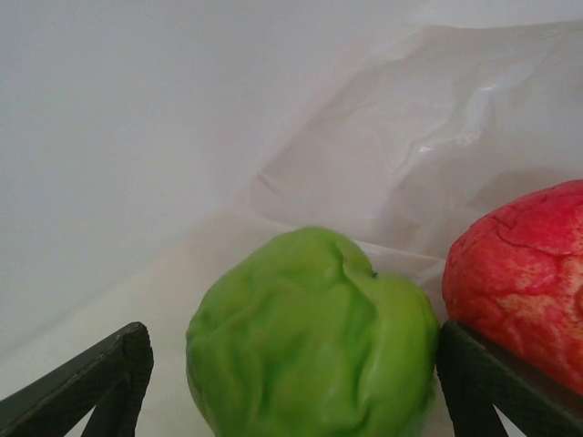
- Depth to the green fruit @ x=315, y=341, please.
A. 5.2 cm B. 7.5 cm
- B
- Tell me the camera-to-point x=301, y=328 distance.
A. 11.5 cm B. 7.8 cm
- B
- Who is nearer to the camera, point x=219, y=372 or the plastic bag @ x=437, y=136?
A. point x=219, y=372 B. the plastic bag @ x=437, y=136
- A
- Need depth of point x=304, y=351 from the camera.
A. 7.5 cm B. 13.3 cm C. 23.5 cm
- A
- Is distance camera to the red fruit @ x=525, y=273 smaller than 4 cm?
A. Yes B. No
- B
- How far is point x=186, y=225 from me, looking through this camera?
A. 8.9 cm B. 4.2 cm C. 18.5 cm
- C
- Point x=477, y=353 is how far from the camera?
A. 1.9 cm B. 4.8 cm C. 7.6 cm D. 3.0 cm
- C
